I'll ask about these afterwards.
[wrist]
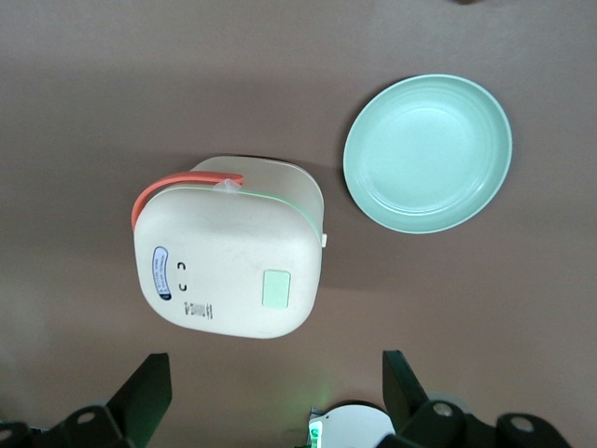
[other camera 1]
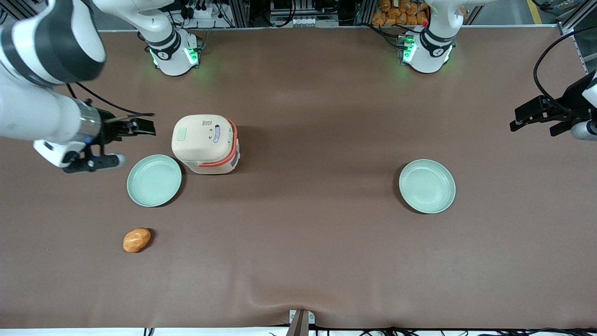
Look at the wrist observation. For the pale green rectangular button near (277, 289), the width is 1.0 inches.
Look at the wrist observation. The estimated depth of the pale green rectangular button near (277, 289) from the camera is 13.9 inches.
